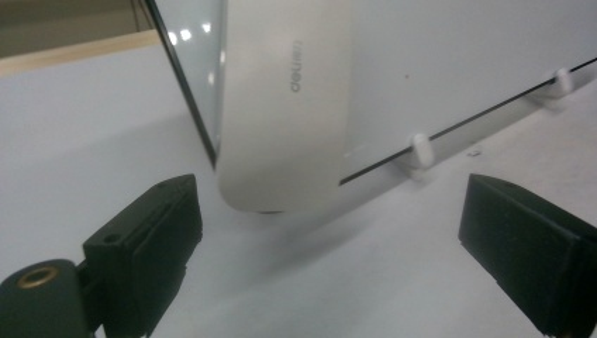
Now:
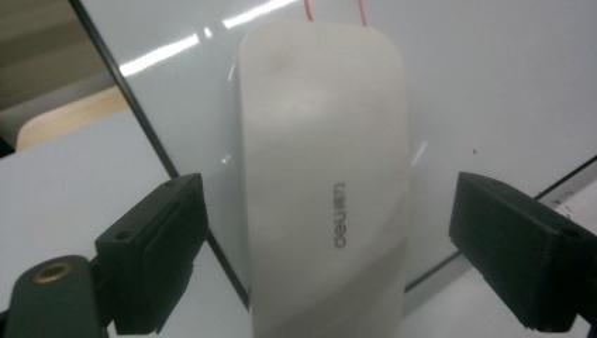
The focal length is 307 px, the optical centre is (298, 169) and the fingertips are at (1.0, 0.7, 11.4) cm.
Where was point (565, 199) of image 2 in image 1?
[483, 137]
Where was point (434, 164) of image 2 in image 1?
[373, 83]
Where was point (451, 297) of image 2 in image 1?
[386, 201]
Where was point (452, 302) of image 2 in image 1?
[387, 203]
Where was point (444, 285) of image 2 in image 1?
[378, 193]
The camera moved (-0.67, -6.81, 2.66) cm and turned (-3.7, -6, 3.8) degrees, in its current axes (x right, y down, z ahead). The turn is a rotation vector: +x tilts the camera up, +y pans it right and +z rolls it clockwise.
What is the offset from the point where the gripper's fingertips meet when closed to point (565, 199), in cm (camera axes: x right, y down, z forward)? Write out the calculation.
Same point in image 1: (483, 137)
Lens distortion: small
With the camera's turn undone = (483, 137) rotated by (3.7, 6, -3.8) degrees = (529, 99)
Disparity in y = 99 - 199 = -100 px
Pixels from centre = 99 - 169 = -70 px
Depth = (focal length · move down - pixels from centre · move ahead) / disparity = (307 · (-6.81) - (-70) · 2.66) / (-100) = (-2090.67 - (-186.2)) / (-100) = -1904.47 / (-100) = 19.0 cm
Right of the camera ≈ 16.7 cm
Down from the camera ≈ 1.9 cm
Offset = (right, down, depth) - fingertips = (16.7, 1.9, 19.0) - (1.0, 0.7, 11.4) = (15.7, 1.2, 7.6) cm
Between the fingers? no
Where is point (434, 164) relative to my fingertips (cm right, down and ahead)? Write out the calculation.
Same point in image 1: (373, 83)
Lens distortion: small
With the camera's turn undone = (373, 83) rotated by (3.7, 6, -3.8) degrees = (403, 52)
Disparity in y = 52 - 164 = -112 px
Pixels from centre = 52 - 169 = -117 px
Depth = (focal length · move down - pixels from centre · move ahead) / disparity = (307 · (-6.81) - (-117) · 2.66) / (-112) = (-2090.67 - (-311.22)) / (-112) = -1779.45 / (-112) = 15.9 cm
Right of the camera = (x - centre x) · depth / focal length = (434 - 298) · 15.9 / 307 = 7.0 cm
Down from the camera = (y - centre y) · depth / focal length = (164 - 169) · 15.9 / 307 = -0.3 cm
Offset = (right, down, depth) - fingertips = (7.0, -0.3, 15.9) - (1.0, 0.7, 11.4) = (6.0, -1.0, 4.5) cm
Between the fingers? no
